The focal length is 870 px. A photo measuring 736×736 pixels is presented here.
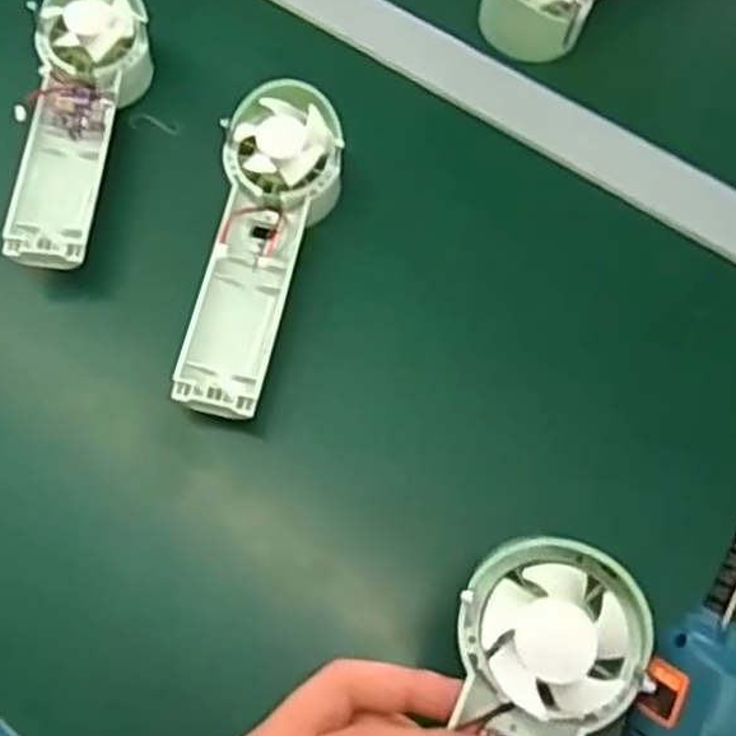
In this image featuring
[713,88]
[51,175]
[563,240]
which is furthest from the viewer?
[713,88]

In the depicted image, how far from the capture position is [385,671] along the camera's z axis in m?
0.341

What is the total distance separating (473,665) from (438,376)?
41.9cm

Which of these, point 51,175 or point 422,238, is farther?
point 422,238

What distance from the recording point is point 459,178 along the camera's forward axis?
0.692 metres

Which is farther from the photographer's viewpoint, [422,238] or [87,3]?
[422,238]

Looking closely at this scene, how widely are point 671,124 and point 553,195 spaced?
1.021ft

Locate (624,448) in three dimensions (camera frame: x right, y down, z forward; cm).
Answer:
(19.1, 5.8, 67.9)

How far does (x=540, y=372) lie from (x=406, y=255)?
0.468 ft

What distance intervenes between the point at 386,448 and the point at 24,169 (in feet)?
1.328

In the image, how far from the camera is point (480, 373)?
0.724 meters

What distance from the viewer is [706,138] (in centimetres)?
89.4

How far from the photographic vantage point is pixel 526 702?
310 mm

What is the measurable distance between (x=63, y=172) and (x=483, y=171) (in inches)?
13.70

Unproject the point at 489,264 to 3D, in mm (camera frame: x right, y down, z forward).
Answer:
(97, -86, 705)

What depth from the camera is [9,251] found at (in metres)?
0.429

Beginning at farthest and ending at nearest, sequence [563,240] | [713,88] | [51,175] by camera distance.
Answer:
[713,88] → [563,240] → [51,175]

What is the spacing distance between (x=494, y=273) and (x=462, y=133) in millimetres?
115

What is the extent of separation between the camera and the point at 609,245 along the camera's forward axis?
664 millimetres

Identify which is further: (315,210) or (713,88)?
(713,88)

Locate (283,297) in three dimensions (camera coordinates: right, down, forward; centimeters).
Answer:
(-4.3, -3.7, 43.9)

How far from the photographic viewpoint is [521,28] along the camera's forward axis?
518mm

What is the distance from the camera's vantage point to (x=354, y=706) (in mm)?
339
